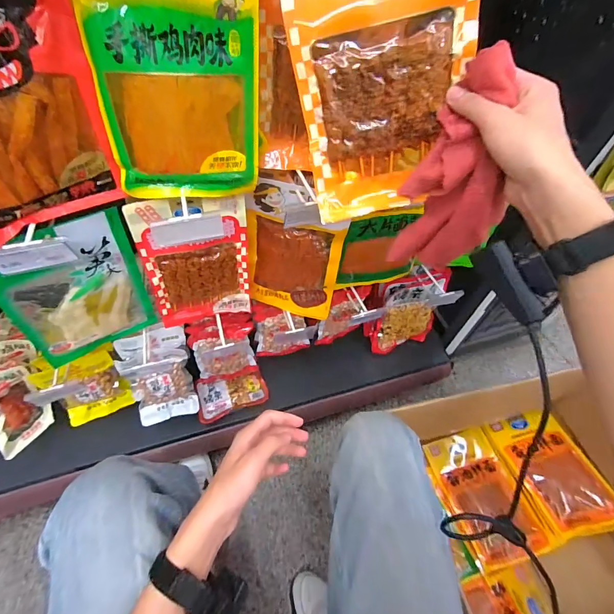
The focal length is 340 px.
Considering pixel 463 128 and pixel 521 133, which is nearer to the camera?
pixel 521 133

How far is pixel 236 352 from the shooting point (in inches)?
30.25

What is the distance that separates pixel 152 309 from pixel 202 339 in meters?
0.135

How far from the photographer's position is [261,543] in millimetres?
838

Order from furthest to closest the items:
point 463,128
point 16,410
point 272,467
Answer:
point 16,410 > point 272,467 > point 463,128

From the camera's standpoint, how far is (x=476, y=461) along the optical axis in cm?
93.1

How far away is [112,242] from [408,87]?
42.1 centimetres

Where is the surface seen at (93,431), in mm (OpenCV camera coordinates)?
(-493, 280, 793)

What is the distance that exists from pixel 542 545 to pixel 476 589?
183mm

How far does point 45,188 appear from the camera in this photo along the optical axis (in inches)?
13.61

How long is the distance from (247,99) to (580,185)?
0.320 metres

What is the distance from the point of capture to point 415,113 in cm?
32.0

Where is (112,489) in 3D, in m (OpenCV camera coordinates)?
(-0.214, 0.196, 0.385)

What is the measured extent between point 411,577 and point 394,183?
45.2cm

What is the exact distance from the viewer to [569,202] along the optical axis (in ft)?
0.847

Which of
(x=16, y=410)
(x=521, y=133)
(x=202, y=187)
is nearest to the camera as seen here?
(x=521, y=133)

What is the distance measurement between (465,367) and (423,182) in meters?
0.917

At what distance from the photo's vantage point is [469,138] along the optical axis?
0.999ft

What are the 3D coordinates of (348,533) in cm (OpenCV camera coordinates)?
(5.2, 29.4, 48.9)

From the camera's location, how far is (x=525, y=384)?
0.958 m

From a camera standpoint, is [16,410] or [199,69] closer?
[199,69]

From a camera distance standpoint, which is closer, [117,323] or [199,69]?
[199,69]

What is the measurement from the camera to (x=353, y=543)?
482 millimetres
